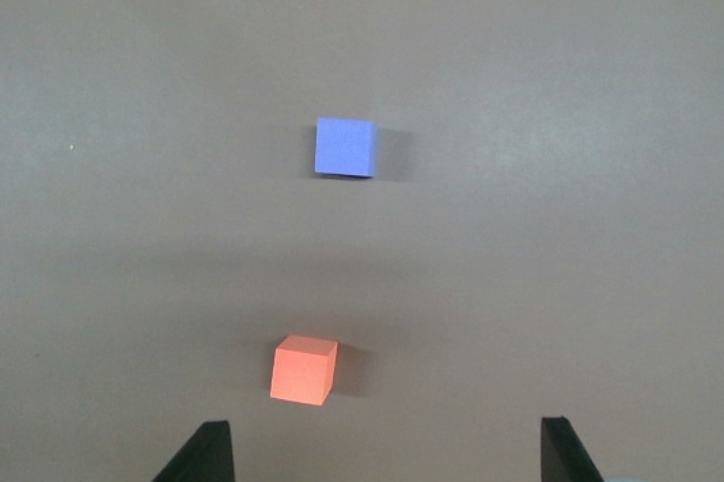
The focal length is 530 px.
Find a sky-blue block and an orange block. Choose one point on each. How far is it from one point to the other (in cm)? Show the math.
Sky-blue block: at (344, 140), depth ≈ 57.8 cm
Orange block: at (304, 360), depth ≈ 60.6 cm
Offset in the image plane ≈ 25.3 cm
Depth offset = 60.6 − 57.8 = 2.8 cm
Distance = √(offset in the image plane² + depth offset²) = √(25.3² + 2.8²) = 25.5 cm
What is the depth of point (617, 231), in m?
0.633
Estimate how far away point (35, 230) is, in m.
0.663
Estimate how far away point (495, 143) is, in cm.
62.7
